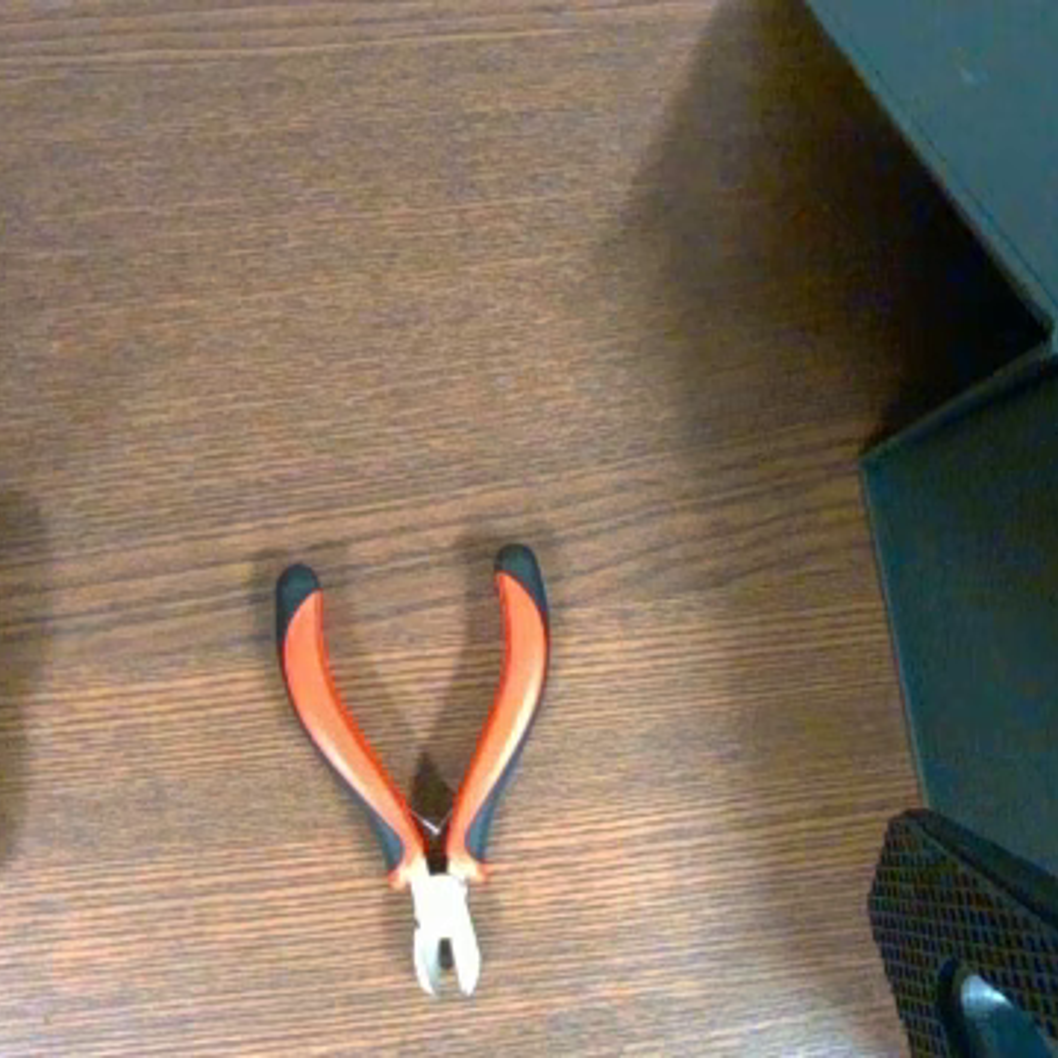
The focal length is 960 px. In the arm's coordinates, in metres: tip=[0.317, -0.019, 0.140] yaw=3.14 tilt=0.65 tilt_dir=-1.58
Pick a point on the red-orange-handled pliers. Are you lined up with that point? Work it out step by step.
Red-orange-handled pliers: at (439, 883)
Spot straight below the gripper: (422, 780)
Offset right in the picture ≈ 0.004 m
Offset up in the picture ≈ -0.024 m
Picture right, in the arm's axes = (cos(yaw), sin(yaw)) = (cos(3.14), sin(3.14)) = (-1.000, 0.002)
Picture up, in the arm's axes = (-sin(yaw), cos(yaw)) = (-0.002, -1.000)
Move = offset right × picture right + offset up × picture up = 0.004 × (-1.000, 0.002) + (-0.024) × (-0.002, -1.000) = (-0.004, 0.024) m
Goal = tip + move = (0.317, -0.019) + (-0.004, 0.024) = (0.313, 0.005) m
Distance to move = √((-0.004)² + 0.024²) = 0.024 m
Lined up (within 0.02 m)? 0.024 ≥ 0.02, so no
